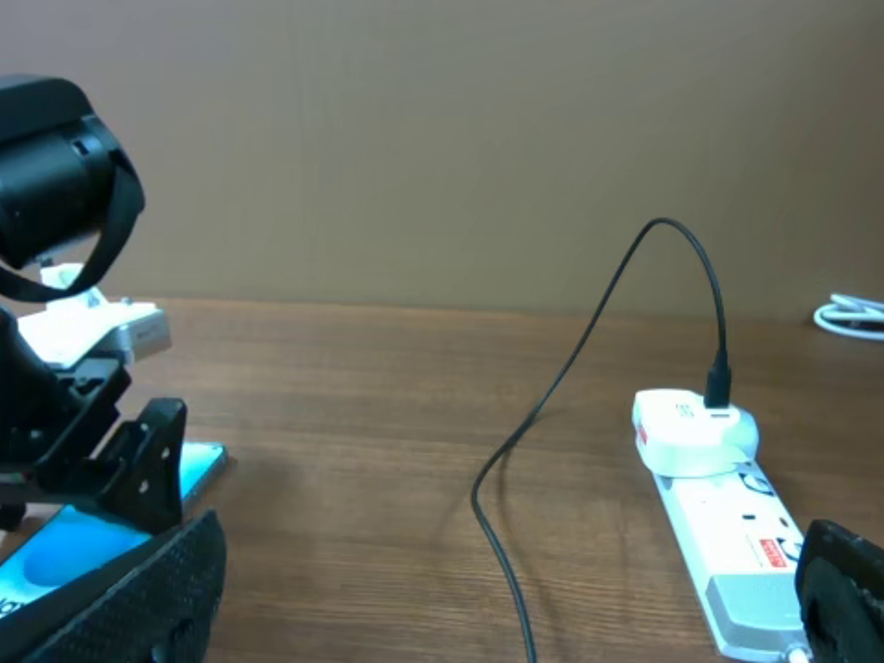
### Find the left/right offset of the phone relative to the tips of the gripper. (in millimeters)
left by 240

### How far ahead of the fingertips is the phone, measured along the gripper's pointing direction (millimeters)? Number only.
174

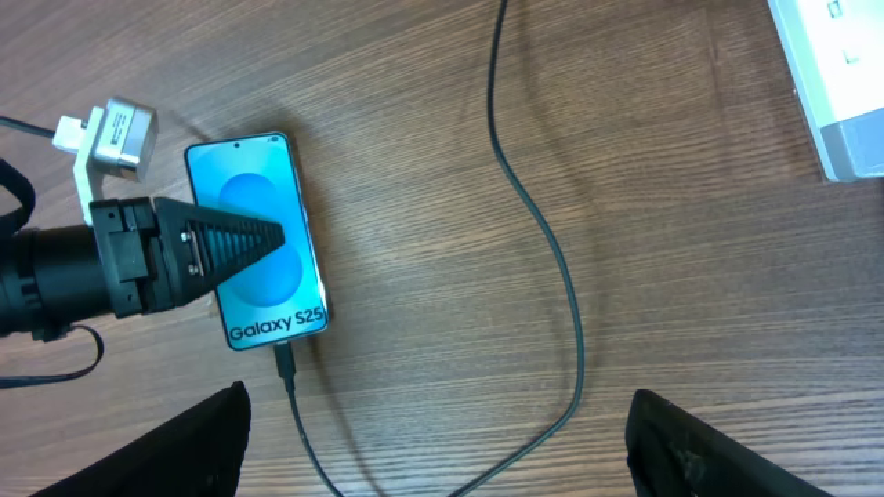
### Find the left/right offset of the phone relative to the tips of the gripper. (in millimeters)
left by 138

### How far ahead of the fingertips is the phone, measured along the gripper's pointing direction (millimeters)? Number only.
232

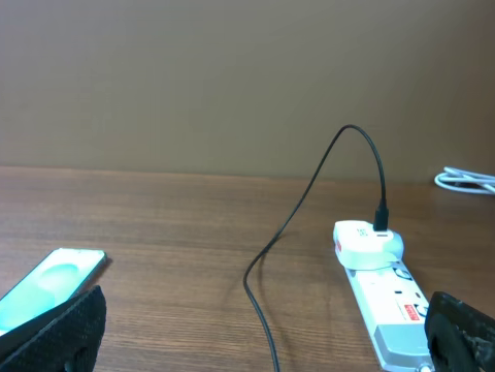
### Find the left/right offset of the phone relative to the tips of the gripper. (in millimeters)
left by 229

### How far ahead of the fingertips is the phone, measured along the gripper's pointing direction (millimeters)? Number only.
209

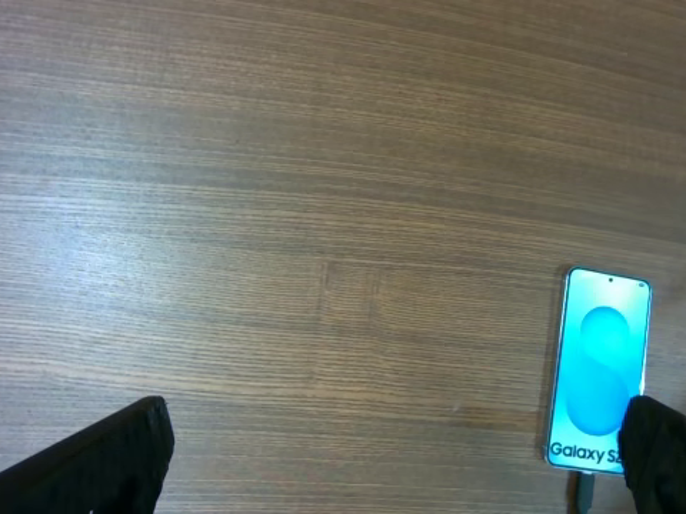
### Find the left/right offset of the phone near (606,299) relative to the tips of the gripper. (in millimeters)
right by 157

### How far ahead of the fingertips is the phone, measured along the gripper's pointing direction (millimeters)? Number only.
230

